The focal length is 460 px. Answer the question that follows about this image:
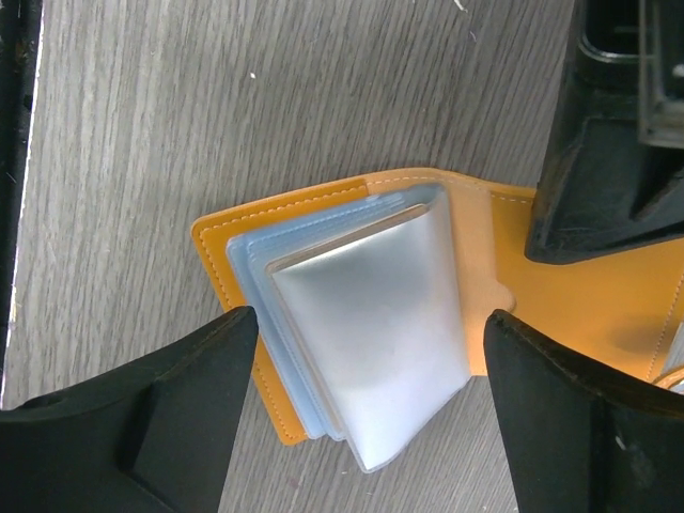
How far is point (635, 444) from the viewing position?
6.0 cm

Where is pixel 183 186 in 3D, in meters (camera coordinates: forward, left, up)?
(0.156, 0.052, 0.023)

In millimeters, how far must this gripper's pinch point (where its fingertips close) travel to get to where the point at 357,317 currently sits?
5

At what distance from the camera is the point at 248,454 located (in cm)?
19.5

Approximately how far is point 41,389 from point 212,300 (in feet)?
0.220

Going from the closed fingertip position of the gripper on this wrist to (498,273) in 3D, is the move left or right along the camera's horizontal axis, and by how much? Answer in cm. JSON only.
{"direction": "right", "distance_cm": 4.5}

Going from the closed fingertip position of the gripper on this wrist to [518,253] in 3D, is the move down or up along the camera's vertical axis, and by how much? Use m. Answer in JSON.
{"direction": "up", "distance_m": 0.021}

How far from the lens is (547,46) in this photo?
16.1cm

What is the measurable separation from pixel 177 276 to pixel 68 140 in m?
0.053

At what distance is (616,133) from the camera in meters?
0.080

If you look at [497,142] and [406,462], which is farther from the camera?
[406,462]

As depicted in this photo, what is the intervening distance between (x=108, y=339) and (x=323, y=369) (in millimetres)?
77

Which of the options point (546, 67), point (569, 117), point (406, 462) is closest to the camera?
point (569, 117)

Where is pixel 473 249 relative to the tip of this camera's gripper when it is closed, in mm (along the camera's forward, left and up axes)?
(2, -36, 22)

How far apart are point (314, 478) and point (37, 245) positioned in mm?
143

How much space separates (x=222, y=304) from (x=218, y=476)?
6.3 centimetres

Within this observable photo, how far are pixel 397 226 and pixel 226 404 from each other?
71 mm

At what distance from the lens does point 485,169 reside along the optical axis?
0.565ft

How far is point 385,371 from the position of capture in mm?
164

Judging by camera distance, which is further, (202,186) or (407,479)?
(407,479)

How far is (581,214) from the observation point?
0.107 metres

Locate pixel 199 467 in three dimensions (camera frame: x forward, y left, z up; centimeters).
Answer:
(10.5, 3.2, -4.7)

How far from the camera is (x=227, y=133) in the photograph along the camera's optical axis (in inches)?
6.00

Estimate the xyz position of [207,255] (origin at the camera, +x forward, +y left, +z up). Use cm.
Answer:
(16.1, 4.5, 0.0)

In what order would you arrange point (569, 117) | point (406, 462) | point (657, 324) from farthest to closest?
1. point (406, 462)
2. point (657, 324)
3. point (569, 117)

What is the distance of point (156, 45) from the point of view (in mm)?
141

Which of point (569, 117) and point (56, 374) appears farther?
point (56, 374)
